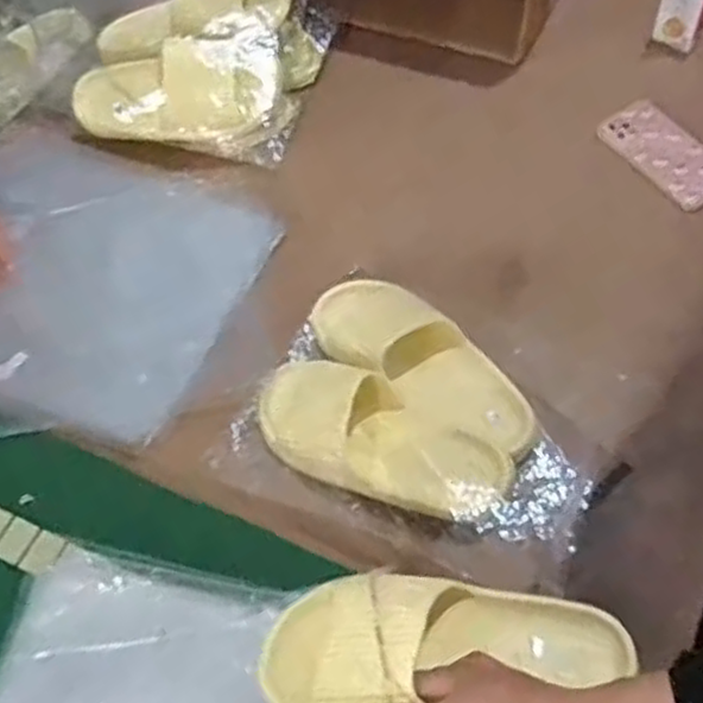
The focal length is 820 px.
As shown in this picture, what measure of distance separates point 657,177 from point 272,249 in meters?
0.431

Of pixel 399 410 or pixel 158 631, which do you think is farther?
pixel 399 410

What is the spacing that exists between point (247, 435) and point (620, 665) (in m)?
0.409

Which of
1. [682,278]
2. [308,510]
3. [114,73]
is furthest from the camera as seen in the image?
[114,73]

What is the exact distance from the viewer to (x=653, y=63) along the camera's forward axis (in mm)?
984

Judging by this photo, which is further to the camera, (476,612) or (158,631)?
(158,631)

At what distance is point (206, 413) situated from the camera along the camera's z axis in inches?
32.52

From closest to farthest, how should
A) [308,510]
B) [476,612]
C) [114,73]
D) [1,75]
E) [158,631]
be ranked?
[476,612], [158,631], [308,510], [114,73], [1,75]

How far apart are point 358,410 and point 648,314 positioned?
0.349 meters

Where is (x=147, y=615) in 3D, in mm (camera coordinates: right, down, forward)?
(-162, 213, 674)

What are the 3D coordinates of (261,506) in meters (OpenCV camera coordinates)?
(-0.080, 0.142, 0.758)

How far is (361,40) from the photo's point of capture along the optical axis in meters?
1.034

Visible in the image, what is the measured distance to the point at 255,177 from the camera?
949mm

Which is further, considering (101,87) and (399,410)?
(101,87)

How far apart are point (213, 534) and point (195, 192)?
1.332 feet

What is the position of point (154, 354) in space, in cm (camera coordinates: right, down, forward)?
(-20.0, 0.4, 87.3)

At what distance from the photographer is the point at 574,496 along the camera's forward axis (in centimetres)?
72.8

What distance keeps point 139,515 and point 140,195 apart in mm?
388

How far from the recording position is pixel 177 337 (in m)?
0.880

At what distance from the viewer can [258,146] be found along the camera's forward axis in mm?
935

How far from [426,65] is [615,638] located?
71.1cm

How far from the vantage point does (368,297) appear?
32.21 inches

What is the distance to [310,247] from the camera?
918mm
